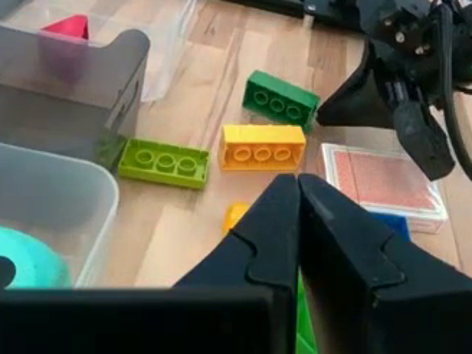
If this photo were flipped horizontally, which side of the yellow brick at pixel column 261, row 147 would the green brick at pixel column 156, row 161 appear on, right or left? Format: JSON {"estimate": "right"}
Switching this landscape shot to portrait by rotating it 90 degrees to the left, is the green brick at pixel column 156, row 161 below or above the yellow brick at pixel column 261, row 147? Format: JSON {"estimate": "below"}
